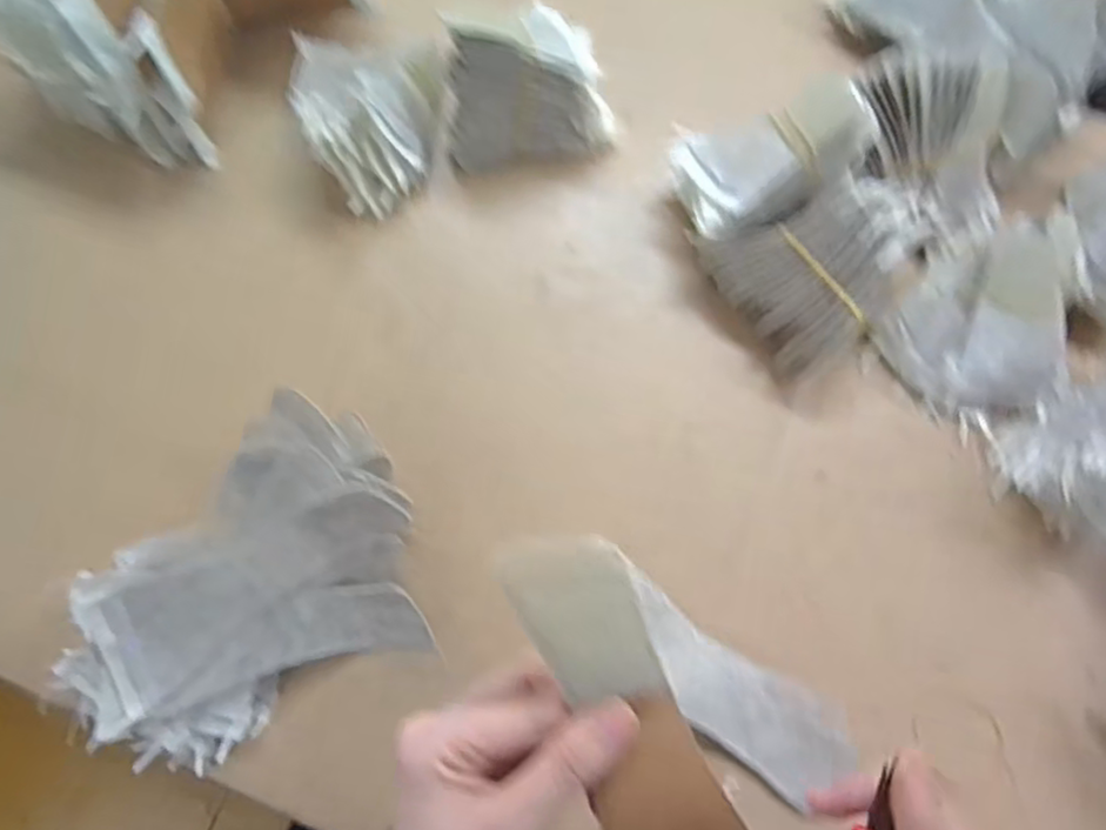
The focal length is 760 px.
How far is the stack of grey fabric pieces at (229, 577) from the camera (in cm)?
40.6
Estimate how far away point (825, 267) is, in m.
0.43
